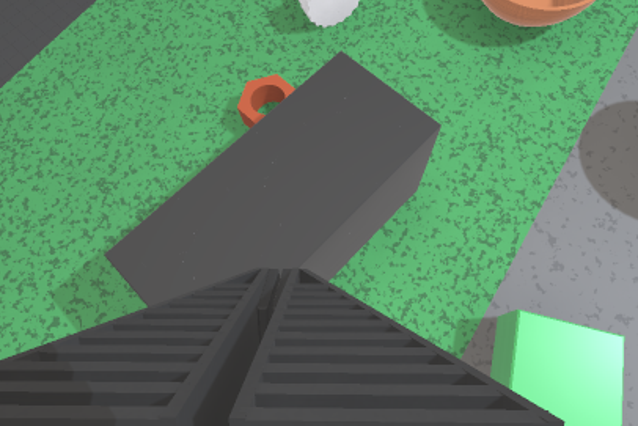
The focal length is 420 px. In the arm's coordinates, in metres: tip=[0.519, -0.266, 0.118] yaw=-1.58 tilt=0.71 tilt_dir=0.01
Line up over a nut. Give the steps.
Nut: at (261, 96)
Going straight down, the gripper lands at: (322, 338)
Offset right in the picture ≈ -0.047 m
Offset up in the picture ≈ 0.171 m
Picture right, in the arm's axes = (cos(yaw), sin(yaw)) = (cos(-1.58), sin(-1.58)) = (-0.009, -1.000)
Picture up, in the arm's axes = (-sin(yaw), cos(yaw)) = (1.000, -0.009)
Move = offset right × picture right + offset up × picture up = -0.047 × (-0.009, -1.000) + 0.171 × (1.000, -0.009) = (0.171, 0.045) m
New position = tip + move = (0.519, -0.266) + (0.171, 0.045) = (0.690, -0.221) m
Distance to move = √(0.171² + 0.045²) = 0.177 m
Lined up to begin with (within 0.02 m)? 0.177 ≥ 0.02, so no
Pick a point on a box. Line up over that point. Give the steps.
Box: at (288, 189)
Going straight down, the gripper lands at: (322, 338)
Offset right in the picture ≈ -0.013 m
Offset up in the picture ≈ 0.063 m
Picture right, in the arm's axes = (cos(yaw), sin(yaw)) = (cos(-1.58), sin(-1.58)) = (-0.009, -1.000)
Picture up, in the arm's axes = (-sin(yaw), cos(yaw)) = (1.000, -0.009)
Move = offset right × picture right + offset up × picture up = -0.013 × (-0.009, -1.000) + 0.063 × (1.000, -0.009) = (0.063, 0.012) m
New position = tip + move = (0.519, -0.266) + (0.063, 0.012) = (0.582, -0.254) m
Distance to move = √(0.063² + 0.012²) = 0.064 m
Lined up to begin with (within 0.02 m)? 0.064 ≥ 0.02, so no
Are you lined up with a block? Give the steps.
Block: at (574, 393)
Going straight down, the gripper lands at: (322, 338)
Offset right in the picture ≈ 0.128 m
Offset up in the picture ≈ -0.028 m
Picture right, in the arm's axes = (cos(yaw), sin(yaw)) = (cos(-1.58), sin(-1.58)) = (-0.009, -1.000)
Picture up, in the arm's axes = (-sin(yaw), cos(yaw)) = (1.000, -0.009)
Move = offset right × picture right + offset up × picture up = 0.128 × (-0.009, -1.000) + (-0.028) × (1.000, -0.009) = (-0.029, -0.128) m
New position = tip + move = (0.519, -0.266) + (-0.029, -0.128) = (0.490, -0.394) m
Distance to move = √((-0.029)² + (-0.128)²) = 0.131 m
Lined up (within 0.02 m)? 0.131 ≥ 0.02, so no
